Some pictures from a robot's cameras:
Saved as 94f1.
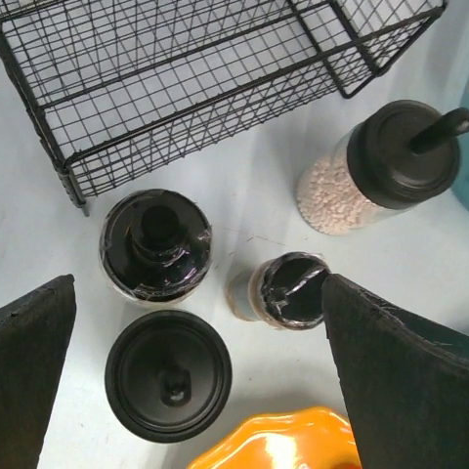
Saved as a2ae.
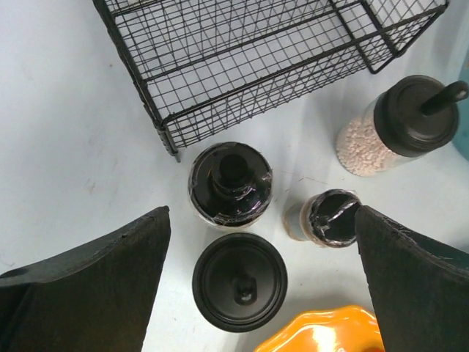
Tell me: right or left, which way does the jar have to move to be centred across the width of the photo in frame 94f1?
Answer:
Left.
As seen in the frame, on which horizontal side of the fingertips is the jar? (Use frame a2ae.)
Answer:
Right.
